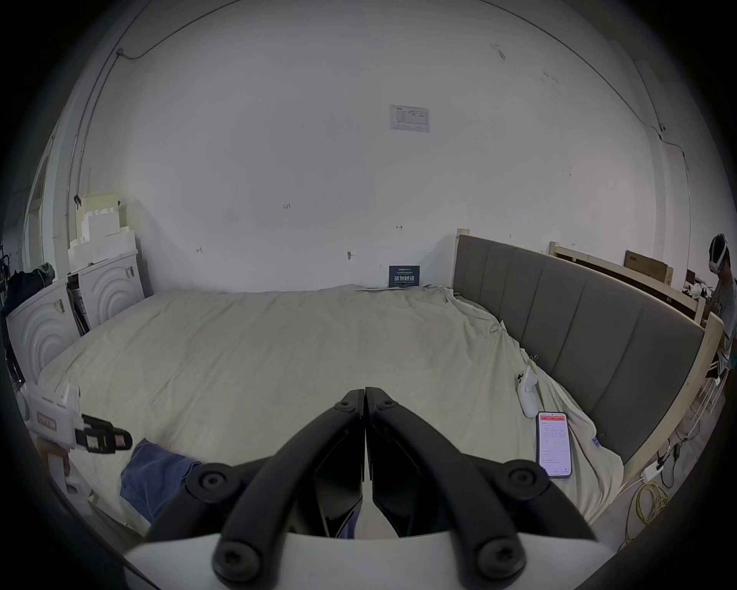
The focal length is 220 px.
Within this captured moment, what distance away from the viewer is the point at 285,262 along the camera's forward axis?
116.2cm

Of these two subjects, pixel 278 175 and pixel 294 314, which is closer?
pixel 294 314

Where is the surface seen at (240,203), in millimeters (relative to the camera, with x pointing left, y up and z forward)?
(732, 521, 1031)

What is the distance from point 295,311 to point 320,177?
0.705 meters

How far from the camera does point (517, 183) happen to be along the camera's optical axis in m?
1.043

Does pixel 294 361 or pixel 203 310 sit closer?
pixel 294 361

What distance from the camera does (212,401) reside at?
38.6 centimetres

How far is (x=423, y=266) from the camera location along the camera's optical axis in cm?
120.9

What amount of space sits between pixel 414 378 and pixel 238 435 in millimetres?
413

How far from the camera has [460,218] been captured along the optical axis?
112.2 centimetres

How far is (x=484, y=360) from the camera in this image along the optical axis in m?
0.525

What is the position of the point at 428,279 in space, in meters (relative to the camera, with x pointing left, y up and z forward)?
(-0.344, 0.094, 1.236)

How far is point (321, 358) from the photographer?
57.1cm

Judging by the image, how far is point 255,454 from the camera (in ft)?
0.962

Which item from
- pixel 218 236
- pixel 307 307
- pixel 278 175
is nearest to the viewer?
pixel 307 307

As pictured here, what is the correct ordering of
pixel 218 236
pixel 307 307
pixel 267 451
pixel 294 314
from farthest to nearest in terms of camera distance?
pixel 218 236 > pixel 307 307 > pixel 294 314 > pixel 267 451

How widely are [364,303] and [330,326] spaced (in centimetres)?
24.5

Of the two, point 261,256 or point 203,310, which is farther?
point 261,256

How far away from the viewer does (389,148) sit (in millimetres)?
982

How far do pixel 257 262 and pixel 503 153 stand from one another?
5.325ft

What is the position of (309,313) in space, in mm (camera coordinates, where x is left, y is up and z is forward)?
(238, -71, 853)

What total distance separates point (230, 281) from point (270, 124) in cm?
96.3

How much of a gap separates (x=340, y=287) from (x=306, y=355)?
25.10 inches
